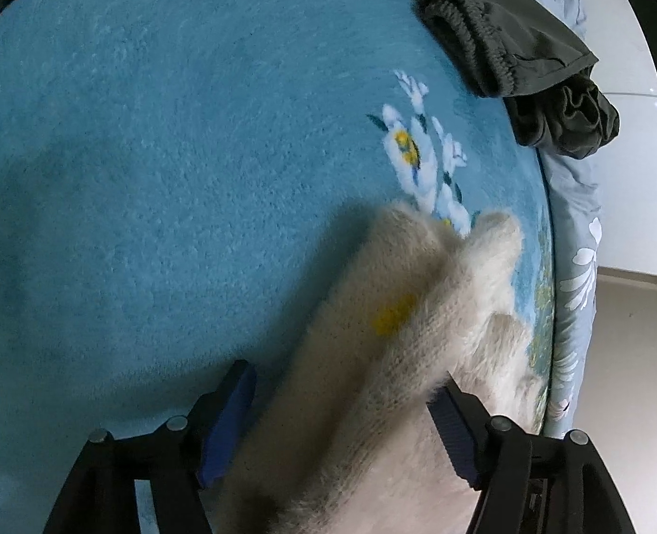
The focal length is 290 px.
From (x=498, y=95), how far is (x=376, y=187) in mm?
180

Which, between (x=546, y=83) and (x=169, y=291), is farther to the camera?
(x=546, y=83)

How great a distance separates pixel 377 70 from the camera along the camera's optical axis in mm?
144

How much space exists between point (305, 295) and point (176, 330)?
2.27 inches

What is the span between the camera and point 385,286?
0.119m

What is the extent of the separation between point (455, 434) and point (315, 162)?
122 millimetres

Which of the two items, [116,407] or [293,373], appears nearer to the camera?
[116,407]

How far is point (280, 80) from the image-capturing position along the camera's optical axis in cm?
11.1

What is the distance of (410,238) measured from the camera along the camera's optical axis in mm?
124

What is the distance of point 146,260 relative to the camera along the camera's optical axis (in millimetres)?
88

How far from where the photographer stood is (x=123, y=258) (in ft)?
0.271

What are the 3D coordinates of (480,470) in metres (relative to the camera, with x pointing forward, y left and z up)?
(0.056, -0.041, -0.054)

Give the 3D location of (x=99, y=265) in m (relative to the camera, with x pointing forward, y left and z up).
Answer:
(0.077, 0.079, 0.002)

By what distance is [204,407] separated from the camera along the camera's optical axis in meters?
0.078

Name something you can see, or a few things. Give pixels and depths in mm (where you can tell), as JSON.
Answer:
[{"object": "blue blanket", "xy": [148, 177], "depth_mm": 85}, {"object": "crumpled dark green garment", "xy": [519, 58]}, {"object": "pale floor", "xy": [647, 391]}]

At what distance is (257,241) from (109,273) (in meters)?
0.059

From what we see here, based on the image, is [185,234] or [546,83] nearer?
[185,234]

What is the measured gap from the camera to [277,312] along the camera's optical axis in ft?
0.394
